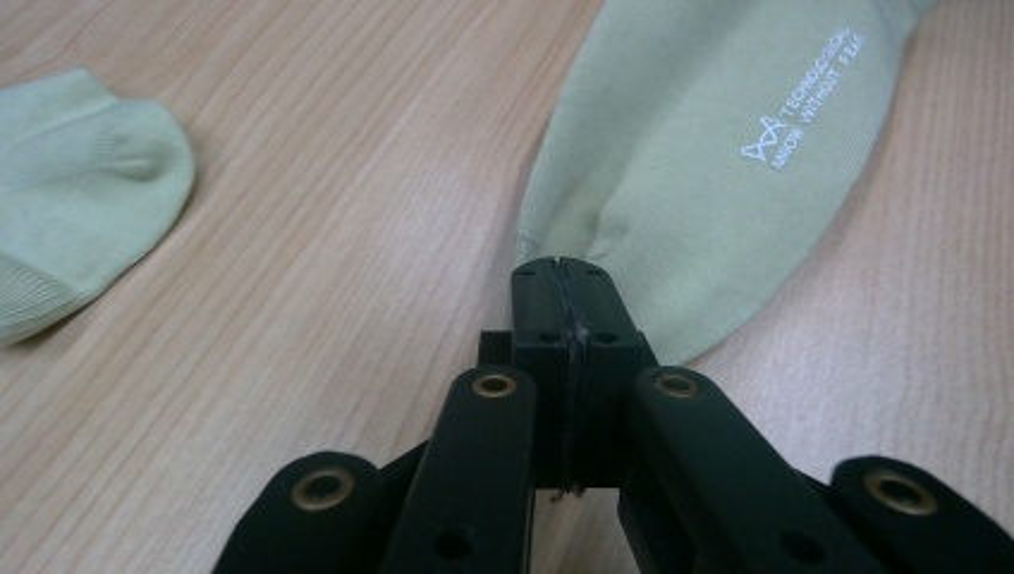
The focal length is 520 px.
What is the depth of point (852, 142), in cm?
12.4
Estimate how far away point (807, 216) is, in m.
0.12
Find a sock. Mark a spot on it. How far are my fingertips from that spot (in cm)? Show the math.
Where the fingertips would meet: at (551, 321), depth ~ 11.4 cm
Sock: at (723, 106), depth ~ 12.2 cm
Ahead = object depth - fingertip depth = 12.2 - 11.4 = 0.8 cm
Right of the fingertips ~ 4.2 cm
Down from the fingertips ~ -5.0 cm
Distance = sqrt(ahead**2 + right**2 + down**2) = sqrt(0.8**2 + 4.2**2 + (-5.0)**2) = 6.6 cm
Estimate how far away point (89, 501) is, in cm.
10.4
